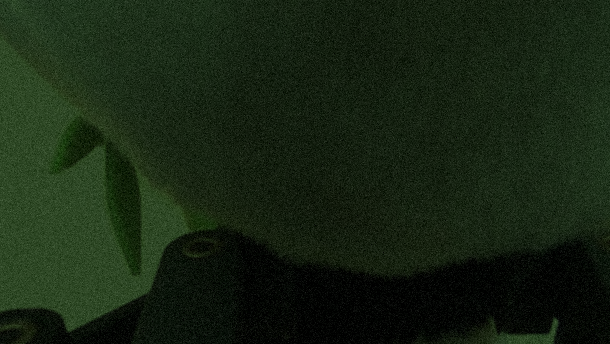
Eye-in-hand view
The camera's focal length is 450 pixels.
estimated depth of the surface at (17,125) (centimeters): 26.4
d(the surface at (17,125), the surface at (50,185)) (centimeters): 5.5
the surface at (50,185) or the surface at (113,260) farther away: surface at (50,185)
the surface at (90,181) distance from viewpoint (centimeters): 23.3
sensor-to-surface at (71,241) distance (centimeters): 21.1
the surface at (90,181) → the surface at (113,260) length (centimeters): 5.0
